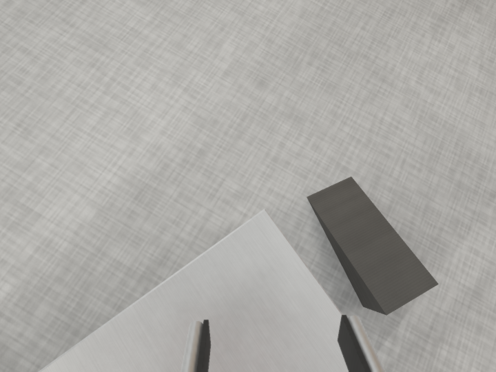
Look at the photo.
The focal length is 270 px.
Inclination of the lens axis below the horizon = 75 deg
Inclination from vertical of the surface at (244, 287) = 90 deg
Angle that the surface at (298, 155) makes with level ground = 0 deg
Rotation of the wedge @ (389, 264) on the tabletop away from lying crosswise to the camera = 65 deg
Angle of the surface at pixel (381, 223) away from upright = 72 deg
